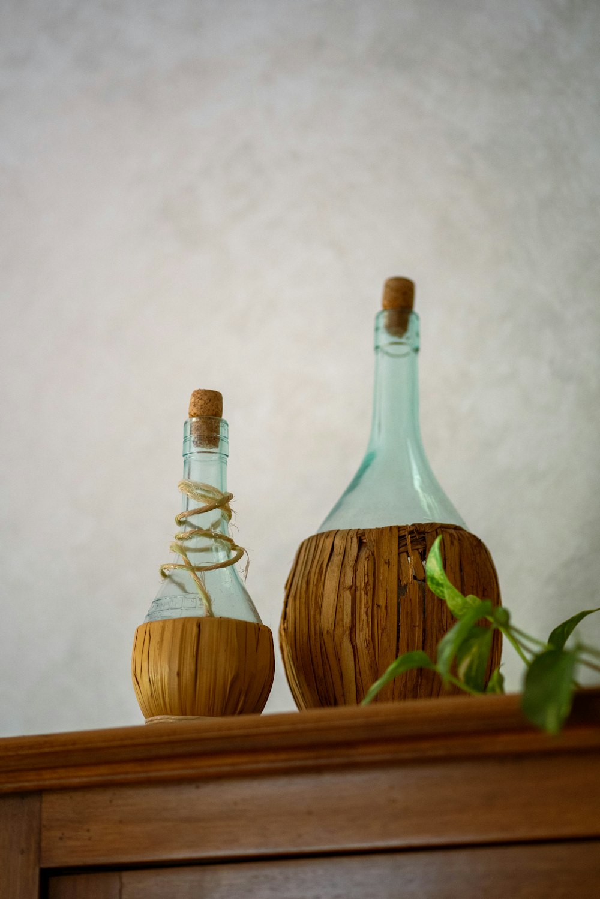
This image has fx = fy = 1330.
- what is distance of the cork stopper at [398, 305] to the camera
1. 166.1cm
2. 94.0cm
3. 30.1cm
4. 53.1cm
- 2.
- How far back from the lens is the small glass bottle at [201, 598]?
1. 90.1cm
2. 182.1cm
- 1.
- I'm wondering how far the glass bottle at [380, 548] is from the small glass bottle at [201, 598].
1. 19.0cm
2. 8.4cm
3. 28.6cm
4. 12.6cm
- 4.
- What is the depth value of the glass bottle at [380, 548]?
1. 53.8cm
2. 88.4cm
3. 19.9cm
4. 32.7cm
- 2.
